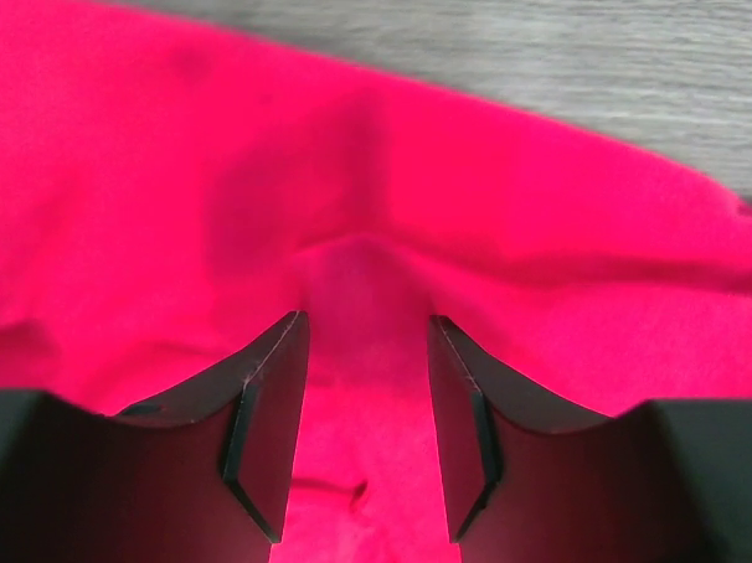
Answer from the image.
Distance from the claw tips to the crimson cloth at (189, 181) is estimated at 6.6 centimeters.
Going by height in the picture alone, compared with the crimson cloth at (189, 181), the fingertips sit lower.
